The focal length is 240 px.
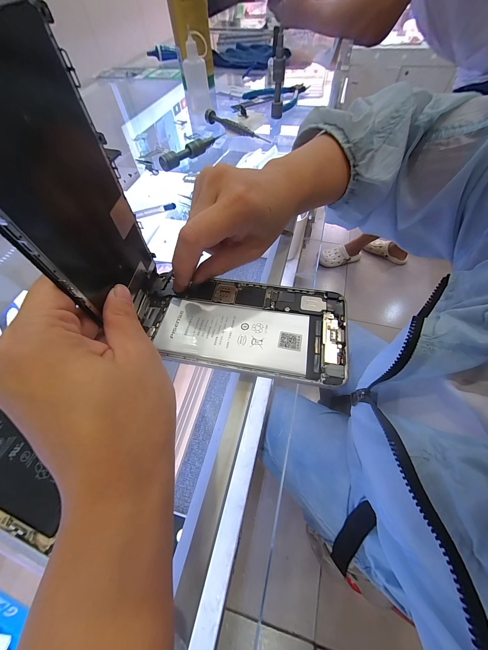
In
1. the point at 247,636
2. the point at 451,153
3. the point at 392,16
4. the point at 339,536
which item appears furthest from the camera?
the point at 247,636

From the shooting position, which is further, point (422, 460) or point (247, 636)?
point (247, 636)

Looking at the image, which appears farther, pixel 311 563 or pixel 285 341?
pixel 311 563

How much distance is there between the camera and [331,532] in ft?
1.299

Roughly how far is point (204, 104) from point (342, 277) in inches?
48.34

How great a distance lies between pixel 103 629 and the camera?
6.7cm

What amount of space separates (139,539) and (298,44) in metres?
1.268

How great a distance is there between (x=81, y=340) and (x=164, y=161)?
0.292m

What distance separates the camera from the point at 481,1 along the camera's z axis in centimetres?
59.1

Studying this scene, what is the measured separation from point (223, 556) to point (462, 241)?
478mm

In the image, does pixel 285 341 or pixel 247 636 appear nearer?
pixel 285 341

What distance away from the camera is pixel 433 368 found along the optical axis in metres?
0.184

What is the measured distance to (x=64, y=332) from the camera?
0.319 ft

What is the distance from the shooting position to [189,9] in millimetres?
381

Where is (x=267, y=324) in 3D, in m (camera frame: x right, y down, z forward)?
(0.018, -0.001, 0.176)

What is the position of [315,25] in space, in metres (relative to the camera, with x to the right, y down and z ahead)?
(0.215, -0.908, 0.712)

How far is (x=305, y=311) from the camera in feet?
0.590

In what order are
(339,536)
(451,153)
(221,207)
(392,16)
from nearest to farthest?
(221,207)
(451,153)
(339,536)
(392,16)

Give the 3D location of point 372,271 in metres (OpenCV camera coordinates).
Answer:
(0.745, -0.309, 1.371)

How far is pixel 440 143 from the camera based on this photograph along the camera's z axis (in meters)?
0.226

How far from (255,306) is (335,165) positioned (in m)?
0.151

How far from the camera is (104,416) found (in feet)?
0.288

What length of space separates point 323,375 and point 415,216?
0.755 ft
